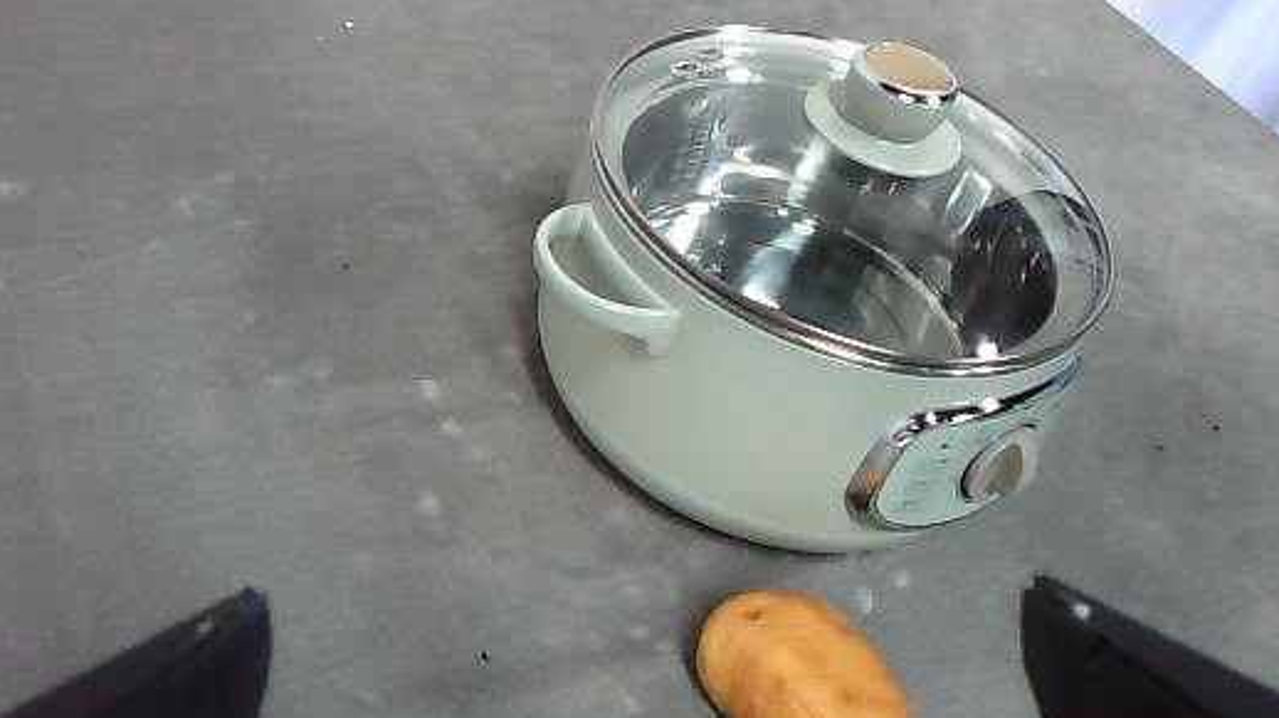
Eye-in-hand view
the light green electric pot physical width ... 9 inches
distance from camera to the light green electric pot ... 24 inches
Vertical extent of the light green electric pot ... 7 inches
